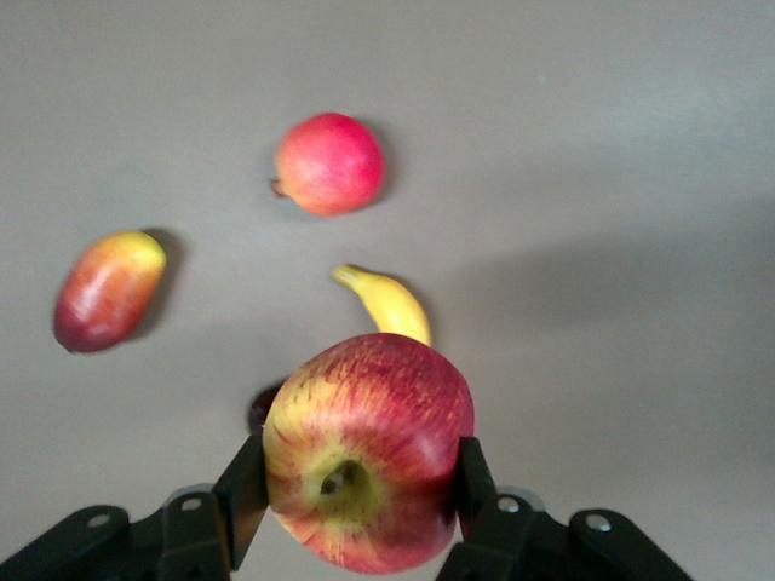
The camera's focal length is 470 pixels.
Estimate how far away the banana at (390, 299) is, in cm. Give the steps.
Actual span ≈ 3.8 cm
Edges: (371, 317), (405, 287)
Apparent span = √((405 − 371)² + (317 − 287)²) = 45 px
Distance from the camera = focal length × actual span / apparent span = 470 × 3.8 / 45 = 39.7 cm
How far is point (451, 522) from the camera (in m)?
0.135
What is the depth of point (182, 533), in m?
0.100
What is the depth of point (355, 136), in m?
0.328
